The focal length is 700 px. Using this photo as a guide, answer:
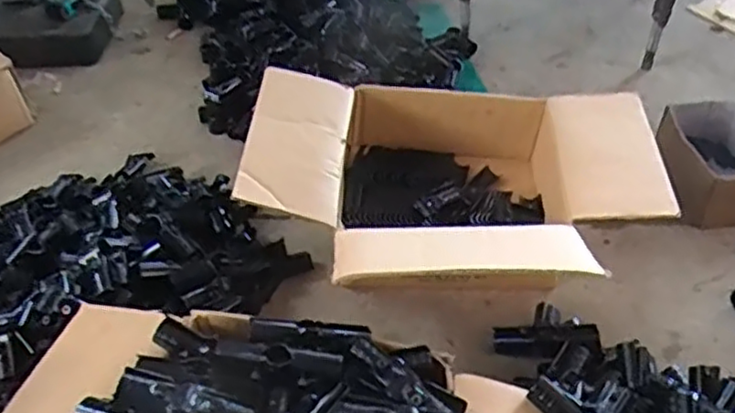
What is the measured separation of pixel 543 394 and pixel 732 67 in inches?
41.96

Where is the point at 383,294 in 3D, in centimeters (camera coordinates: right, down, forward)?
(2.2, 12.2, 96.7)

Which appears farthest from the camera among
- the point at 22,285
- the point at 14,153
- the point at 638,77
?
the point at 638,77

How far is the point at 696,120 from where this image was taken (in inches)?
48.05

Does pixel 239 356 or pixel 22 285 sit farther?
pixel 22 285

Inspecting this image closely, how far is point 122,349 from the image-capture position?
74.0 centimetres

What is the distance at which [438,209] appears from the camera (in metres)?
1.157

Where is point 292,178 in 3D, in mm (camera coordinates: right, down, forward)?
(-100, -37, 936)

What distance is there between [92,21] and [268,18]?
1.274ft

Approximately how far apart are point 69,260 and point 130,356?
227mm

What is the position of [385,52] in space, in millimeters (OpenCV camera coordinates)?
(33, -287, 1303)

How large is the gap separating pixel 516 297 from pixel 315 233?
0.989 feet

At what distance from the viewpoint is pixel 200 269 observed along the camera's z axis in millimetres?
936

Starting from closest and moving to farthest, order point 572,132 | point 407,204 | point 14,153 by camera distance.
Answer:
point 572,132
point 407,204
point 14,153

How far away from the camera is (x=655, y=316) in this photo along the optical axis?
0.974 m

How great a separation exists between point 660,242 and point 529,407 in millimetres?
497

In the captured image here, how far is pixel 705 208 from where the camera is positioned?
1093 millimetres

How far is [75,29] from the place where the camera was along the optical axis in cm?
149.8

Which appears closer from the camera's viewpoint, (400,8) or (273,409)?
(273,409)

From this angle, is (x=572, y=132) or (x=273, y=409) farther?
(x=572, y=132)

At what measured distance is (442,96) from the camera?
113.3 cm

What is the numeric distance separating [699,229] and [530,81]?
1.512 feet

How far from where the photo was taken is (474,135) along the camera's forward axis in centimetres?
114.5
